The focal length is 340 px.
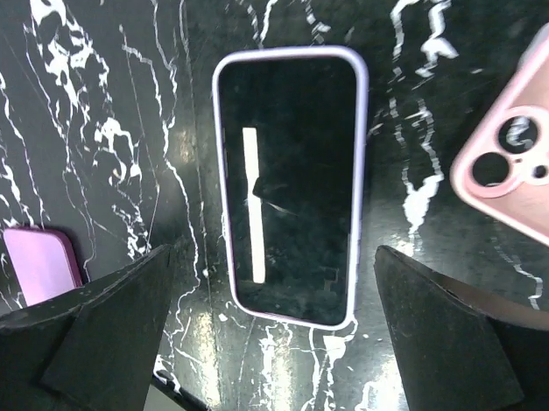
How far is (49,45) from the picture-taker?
21.7 centimetres

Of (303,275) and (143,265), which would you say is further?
(303,275)

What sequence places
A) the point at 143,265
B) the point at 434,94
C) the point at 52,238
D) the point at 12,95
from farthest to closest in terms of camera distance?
the point at 52,238 → the point at 12,95 → the point at 434,94 → the point at 143,265

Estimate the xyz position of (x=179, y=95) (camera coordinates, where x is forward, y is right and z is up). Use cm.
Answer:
(19.6, -5.4, 6.3)

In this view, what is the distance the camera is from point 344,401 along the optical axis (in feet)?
0.755

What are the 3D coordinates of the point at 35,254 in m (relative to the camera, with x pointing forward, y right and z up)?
(0.284, -0.198, -0.040)

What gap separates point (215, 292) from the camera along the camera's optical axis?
23.8 centimetres

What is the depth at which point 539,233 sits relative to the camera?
0.488ft

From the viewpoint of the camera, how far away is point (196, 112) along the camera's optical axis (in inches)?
7.73

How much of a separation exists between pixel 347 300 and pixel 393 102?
106mm

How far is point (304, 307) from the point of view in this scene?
0.657 feet

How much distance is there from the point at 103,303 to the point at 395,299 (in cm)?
9.5

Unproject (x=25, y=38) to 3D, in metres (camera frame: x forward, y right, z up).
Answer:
(0.221, -0.160, 0.108)

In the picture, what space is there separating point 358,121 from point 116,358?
0.431ft

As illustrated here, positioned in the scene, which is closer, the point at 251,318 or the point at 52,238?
the point at 251,318

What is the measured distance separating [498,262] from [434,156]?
63mm

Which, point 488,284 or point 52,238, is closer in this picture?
point 488,284

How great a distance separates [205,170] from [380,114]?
0.344 feet

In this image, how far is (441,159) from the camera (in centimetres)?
16.0

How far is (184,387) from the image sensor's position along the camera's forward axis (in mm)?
286

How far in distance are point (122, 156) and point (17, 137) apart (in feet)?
0.317

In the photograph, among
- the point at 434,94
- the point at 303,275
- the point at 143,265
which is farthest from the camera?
the point at 303,275

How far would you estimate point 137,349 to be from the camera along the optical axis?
109 millimetres
